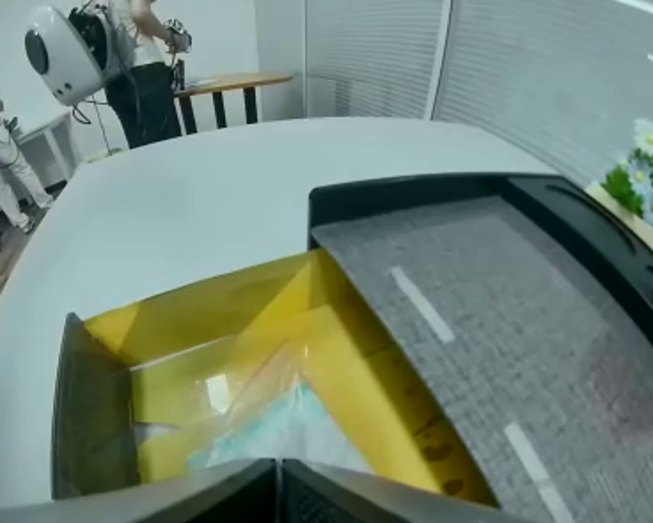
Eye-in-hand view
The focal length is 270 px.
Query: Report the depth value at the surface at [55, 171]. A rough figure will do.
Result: The surface at [55, 171] appears at a camera distance of 81 in.
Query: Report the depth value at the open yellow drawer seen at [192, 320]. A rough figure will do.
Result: The open yellow drawer seen at [192, 320] appears at a camera distance of 5 in.
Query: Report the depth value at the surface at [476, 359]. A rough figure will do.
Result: The surface at [476, 359] appears at a camera distance of 3 in.
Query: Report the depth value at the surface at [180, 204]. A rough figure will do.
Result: The surface at [180, 204] appears at a camera distance of 10 in.
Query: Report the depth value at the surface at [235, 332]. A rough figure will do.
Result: The surface at [235, 332] appears at a camera distance of 6 in.
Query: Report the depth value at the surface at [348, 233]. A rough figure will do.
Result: The surface at [348, 233] appears at a camera distance of 5 in.
